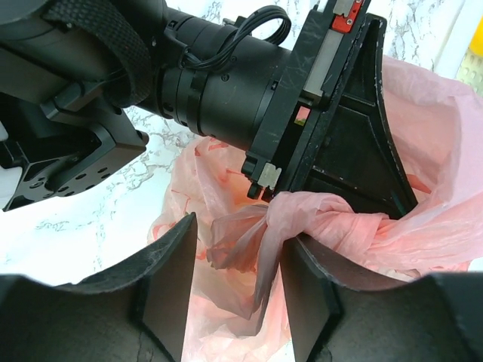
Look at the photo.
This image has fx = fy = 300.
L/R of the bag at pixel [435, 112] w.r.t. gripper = right
